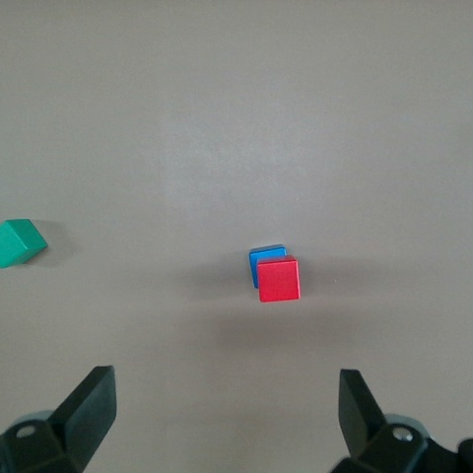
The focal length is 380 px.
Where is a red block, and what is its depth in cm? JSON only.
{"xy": [278, 273], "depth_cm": 45.9}
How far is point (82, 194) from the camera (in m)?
0.55
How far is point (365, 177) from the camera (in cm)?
54.8
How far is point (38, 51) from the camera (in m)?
0.54
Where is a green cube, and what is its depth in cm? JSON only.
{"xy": [15, 240], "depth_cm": 51.0}
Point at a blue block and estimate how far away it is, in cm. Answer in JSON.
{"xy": [276, 250], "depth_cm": 51.7}
